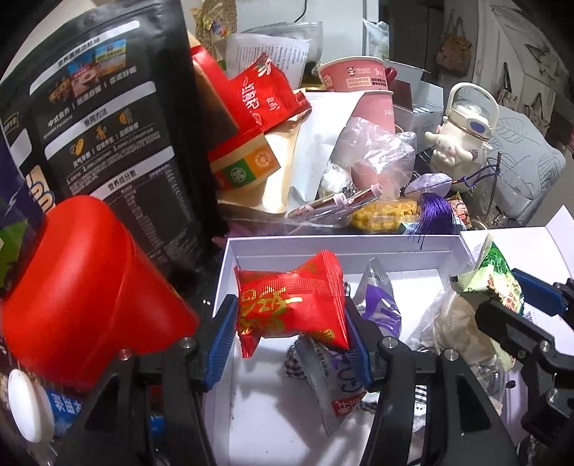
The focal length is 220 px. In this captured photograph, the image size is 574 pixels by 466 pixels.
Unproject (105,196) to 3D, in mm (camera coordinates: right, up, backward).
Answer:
(-121, 30, -108)

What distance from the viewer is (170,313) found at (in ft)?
0.364

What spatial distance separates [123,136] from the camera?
9.8 centimetres

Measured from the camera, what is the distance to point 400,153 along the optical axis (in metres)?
0.146

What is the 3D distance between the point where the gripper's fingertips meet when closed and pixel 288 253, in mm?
59

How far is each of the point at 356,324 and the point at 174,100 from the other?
0.543 ft

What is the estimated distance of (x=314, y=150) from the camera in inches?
7.80

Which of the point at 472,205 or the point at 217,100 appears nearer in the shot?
the point at 217,100

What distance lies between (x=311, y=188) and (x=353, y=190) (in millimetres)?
39

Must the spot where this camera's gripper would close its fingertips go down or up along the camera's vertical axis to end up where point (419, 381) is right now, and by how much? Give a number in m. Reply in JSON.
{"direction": "down", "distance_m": 0.018}

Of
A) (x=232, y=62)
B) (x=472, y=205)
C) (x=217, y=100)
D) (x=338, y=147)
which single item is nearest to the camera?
(x=217, y=100)

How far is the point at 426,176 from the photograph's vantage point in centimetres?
21.2

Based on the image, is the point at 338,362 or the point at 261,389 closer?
the point at 338,362

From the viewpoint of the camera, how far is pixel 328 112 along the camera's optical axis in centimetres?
19.6

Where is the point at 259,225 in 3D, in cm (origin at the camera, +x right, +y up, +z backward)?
(-2.3, 1.5, -19.8)

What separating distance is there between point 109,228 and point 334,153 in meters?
0.185

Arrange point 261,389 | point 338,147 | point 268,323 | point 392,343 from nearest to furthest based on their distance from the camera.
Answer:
1. point 392,343
2. point 268,323
3. point 261,389
4. point 338,147

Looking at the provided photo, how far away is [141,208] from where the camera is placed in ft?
0.427

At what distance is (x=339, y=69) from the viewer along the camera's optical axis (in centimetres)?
18.4

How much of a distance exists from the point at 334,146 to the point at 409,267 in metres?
0.140

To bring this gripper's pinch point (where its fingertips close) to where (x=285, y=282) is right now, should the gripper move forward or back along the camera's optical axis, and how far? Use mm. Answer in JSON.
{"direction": "back", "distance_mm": 31}

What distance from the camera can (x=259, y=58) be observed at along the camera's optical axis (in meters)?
0.233

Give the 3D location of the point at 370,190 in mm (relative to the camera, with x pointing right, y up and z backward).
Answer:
(68, 41, -165)

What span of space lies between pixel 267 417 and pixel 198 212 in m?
0.178

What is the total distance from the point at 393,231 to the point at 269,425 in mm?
196

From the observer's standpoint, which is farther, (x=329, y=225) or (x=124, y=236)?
(x=329, y=225)

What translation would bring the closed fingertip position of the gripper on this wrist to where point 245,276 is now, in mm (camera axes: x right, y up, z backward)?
(-21, 17, 19)
